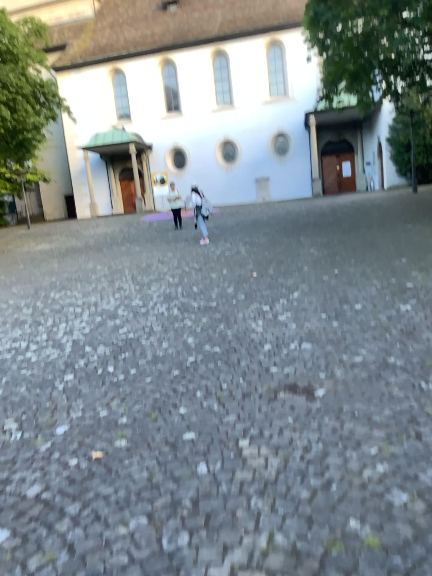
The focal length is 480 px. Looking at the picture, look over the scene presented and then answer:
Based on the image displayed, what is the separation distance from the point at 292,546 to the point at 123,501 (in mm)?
858

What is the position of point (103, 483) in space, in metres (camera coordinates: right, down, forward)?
(-0.58, 1.05, 2.46)

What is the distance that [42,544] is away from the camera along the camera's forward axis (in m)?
2.04

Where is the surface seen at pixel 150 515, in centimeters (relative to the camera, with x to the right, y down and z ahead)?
(-29, 106, 216)

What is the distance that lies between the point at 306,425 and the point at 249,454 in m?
0.47

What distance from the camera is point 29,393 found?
13.3 feet

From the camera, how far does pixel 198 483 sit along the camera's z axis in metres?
2.38

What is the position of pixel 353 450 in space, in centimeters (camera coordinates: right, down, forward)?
(74, 90, 255)

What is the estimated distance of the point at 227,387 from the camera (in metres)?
3.66

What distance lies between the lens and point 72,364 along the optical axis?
4.68 metres

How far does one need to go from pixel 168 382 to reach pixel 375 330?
2.03 m

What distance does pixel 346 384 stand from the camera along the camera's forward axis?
3453 millimetres

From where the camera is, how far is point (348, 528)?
1.92 meters

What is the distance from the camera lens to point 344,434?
2.73 meters

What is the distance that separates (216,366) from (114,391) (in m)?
0.88

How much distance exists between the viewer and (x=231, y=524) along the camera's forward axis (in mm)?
2035
